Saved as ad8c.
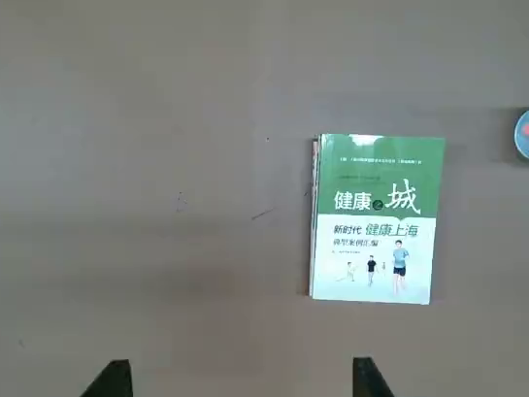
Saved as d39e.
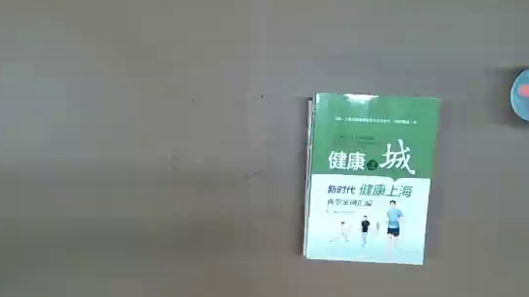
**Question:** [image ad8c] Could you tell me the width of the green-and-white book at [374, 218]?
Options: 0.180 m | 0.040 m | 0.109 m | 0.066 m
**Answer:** 0.180 m

